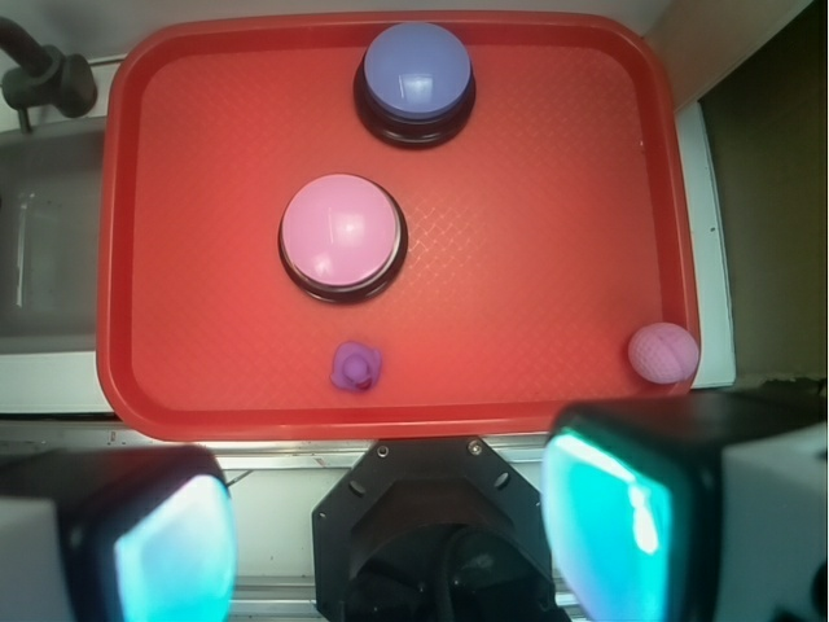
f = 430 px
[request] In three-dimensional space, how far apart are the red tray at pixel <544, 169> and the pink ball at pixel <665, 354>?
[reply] Close to 6.2 in.
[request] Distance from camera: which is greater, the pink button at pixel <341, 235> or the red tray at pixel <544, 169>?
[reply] the red tray
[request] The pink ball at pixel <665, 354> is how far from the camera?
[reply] The camera is 10.9 in from the pink ball at pixel <665, 354>.
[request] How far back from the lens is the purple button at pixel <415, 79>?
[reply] Close to 11.4 in.
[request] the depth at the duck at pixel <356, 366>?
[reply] About 10.7 in from the camera.
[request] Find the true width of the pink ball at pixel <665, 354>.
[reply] I'd estimate 1.8 in.
